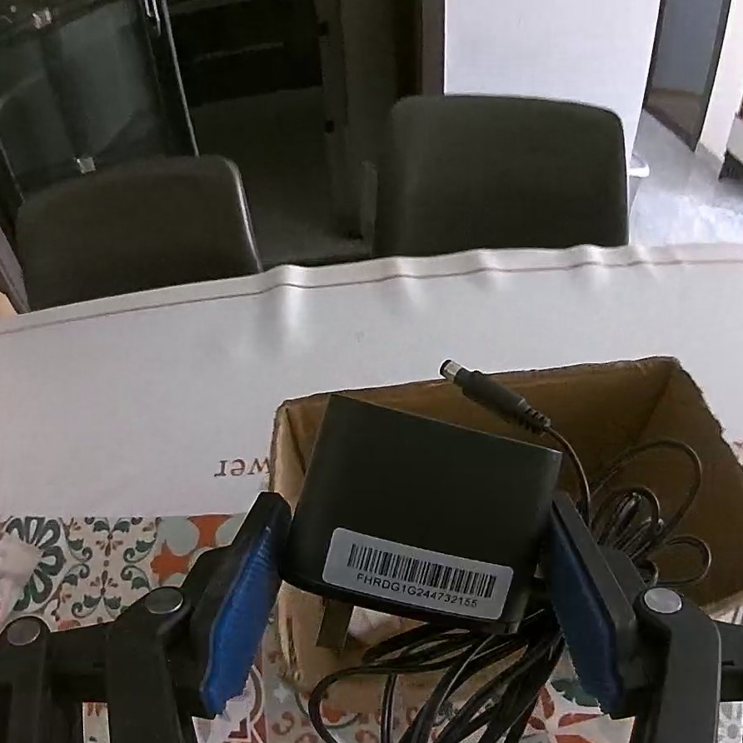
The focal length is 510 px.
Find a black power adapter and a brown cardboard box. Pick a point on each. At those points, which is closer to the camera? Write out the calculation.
Black power adapter: pixel (419, 519), depth ≈ 10.0 cm
Brown cardboard box: pixel (609, 410), depth ≈ 30.6 cm
Comparison: 10.0 < 30.6
Answer: black power adapter
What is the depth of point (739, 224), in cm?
201.6
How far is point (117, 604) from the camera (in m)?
0.327
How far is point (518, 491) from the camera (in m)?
0.103
